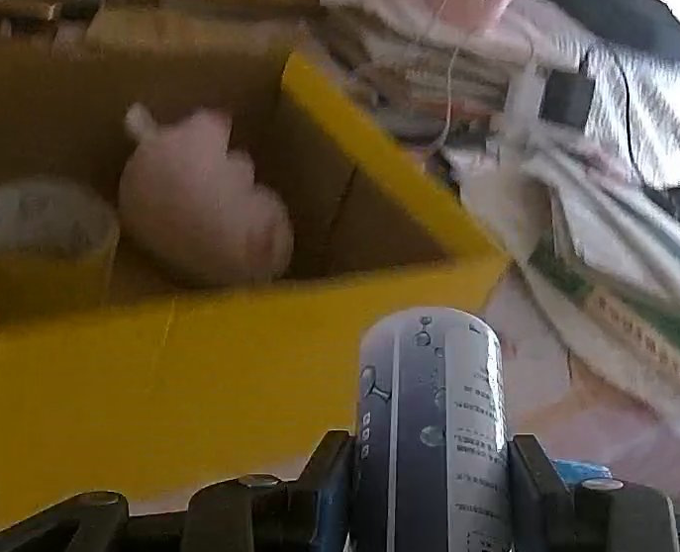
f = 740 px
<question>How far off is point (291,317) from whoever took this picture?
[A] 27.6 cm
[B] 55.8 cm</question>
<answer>[A] 27.6 cm</answer>
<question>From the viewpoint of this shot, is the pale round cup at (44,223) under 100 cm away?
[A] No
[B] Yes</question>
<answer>[B] Yes</answer>
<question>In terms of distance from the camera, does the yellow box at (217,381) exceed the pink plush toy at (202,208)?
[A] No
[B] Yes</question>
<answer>[A] No</answer>
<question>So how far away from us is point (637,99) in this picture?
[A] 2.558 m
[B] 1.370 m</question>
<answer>[B] 1.370 m</answer>
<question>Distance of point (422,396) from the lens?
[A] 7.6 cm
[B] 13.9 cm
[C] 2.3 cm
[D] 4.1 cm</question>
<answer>[B] 13.9 cm</answer>
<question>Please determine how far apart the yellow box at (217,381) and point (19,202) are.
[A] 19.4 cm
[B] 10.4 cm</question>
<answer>[A] 19.4 cm</answer>
